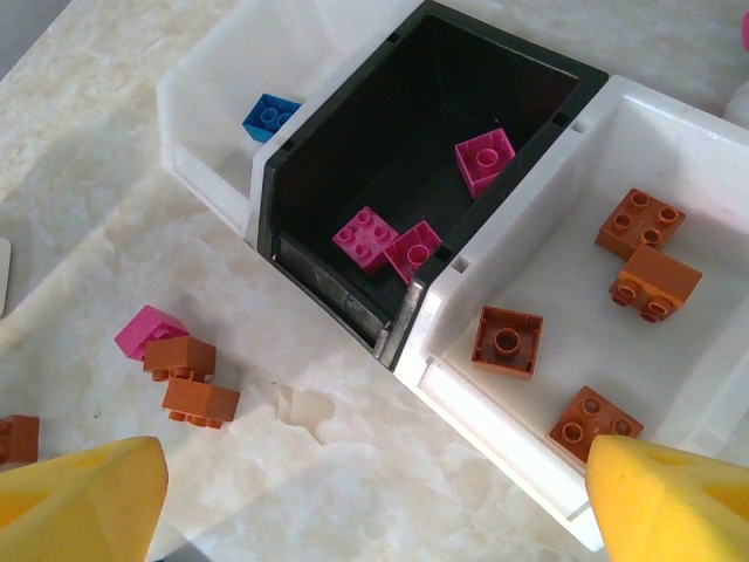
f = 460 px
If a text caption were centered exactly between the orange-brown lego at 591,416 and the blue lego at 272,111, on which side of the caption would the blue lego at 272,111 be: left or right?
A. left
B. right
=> A
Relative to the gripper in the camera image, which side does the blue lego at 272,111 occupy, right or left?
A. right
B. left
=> B
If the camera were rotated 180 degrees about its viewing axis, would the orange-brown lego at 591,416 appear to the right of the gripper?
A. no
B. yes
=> A
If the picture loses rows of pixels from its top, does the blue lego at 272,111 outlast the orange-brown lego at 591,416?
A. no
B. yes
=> A
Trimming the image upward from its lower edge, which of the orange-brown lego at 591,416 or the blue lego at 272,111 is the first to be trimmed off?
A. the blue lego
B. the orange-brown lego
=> B
